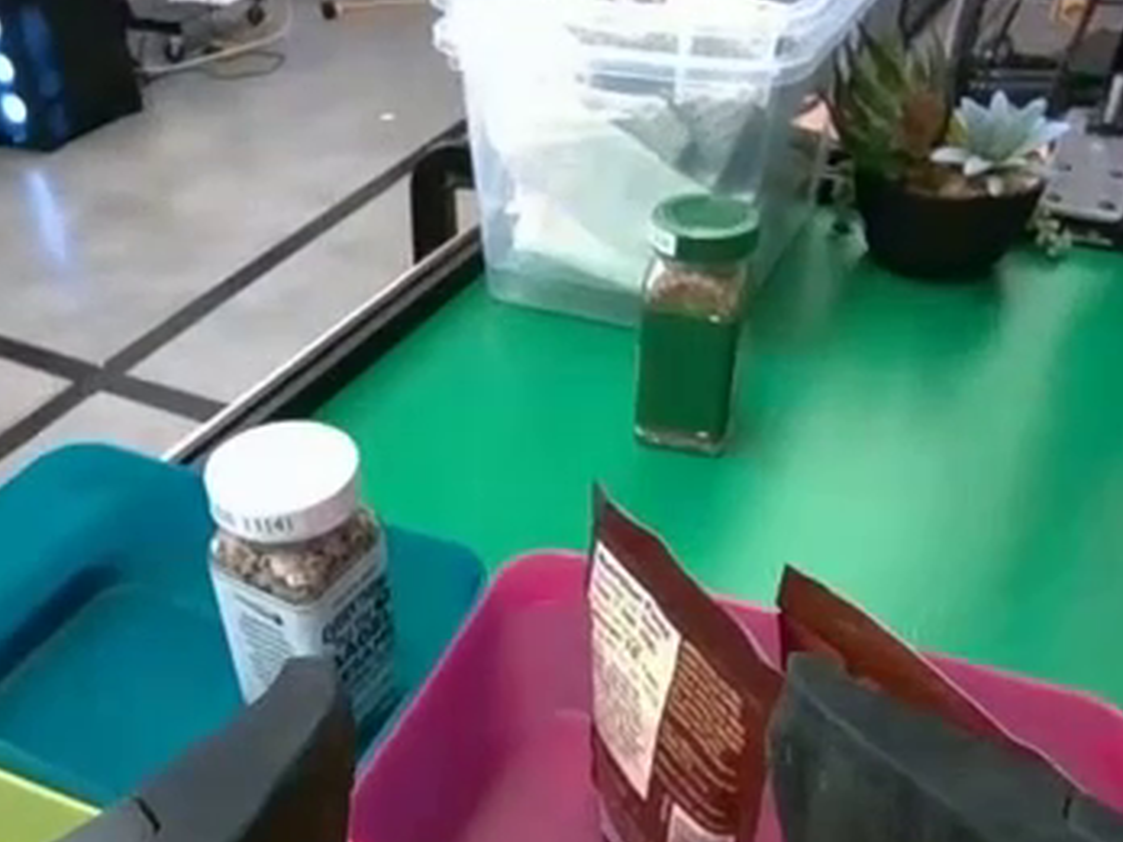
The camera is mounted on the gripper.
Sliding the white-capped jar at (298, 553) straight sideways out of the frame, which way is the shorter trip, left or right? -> left
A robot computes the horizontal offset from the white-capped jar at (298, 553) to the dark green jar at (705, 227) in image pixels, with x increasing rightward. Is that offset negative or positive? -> positive
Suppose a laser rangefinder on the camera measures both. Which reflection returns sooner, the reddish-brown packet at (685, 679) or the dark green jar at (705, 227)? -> the reddish-brown packet
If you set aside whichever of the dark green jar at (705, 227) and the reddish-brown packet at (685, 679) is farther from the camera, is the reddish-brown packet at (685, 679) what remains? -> yes
